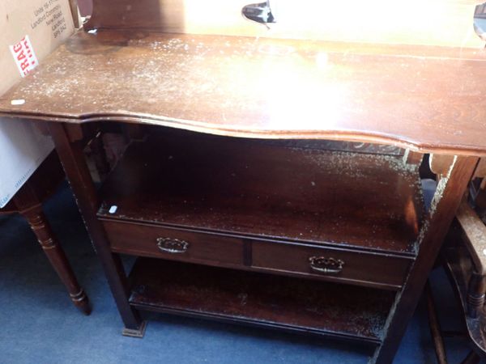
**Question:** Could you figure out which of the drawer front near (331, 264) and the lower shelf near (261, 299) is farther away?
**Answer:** the lower shelf

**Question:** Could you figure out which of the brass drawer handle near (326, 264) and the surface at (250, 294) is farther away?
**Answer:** the surface at (250, 294)

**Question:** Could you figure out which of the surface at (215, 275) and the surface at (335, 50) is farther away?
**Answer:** the surface at (215, 275)

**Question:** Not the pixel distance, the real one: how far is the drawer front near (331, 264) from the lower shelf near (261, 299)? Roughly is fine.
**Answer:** 0.4 m

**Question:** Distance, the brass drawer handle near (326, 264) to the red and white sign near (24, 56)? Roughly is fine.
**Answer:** 1.0 m

